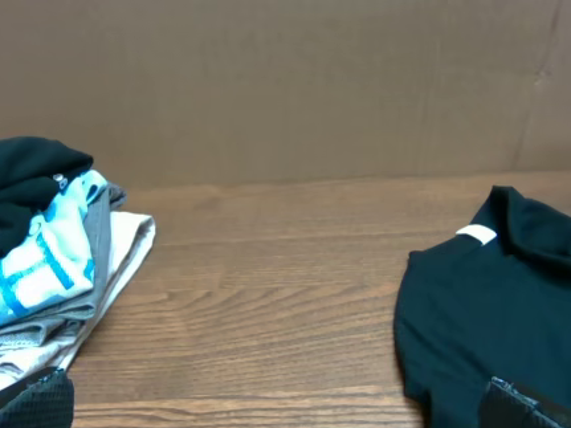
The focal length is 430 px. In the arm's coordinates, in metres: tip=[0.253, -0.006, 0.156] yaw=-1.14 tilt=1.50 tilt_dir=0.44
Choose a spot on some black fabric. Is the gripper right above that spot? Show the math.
Black fabric: pixel (557, 309)
Going straight down, the gripper lands: below the picture
Gap right in the picture ≈ 0.230 m
Gap up in the picture ≈ 0.217 m
Picture right, in the arm's axes = (cos(yaw), sin(yaw)) = (cos(-1.14), sin(-1.14)) = (0.418, -0.909)
Picture up, in the arm's axes = (-sin(yaw), cos(yaw)) = (0.909, 0.418)
Move = gap right × picture right + gap up × picture up = 0.230 × (0.418, -0.909) + 0.217 × (0.909, 0.418) = (0.293, -0.118) m
Target = tip + move = (0.253, -0.006) + (0.293, -0.118) = (0.546, -0.124) m
Length of the move = √(0.293² + (-0.118)²) = 0.316 m
Lined up (within 0.02 m)? 0.316 ≥ 0.02, so no
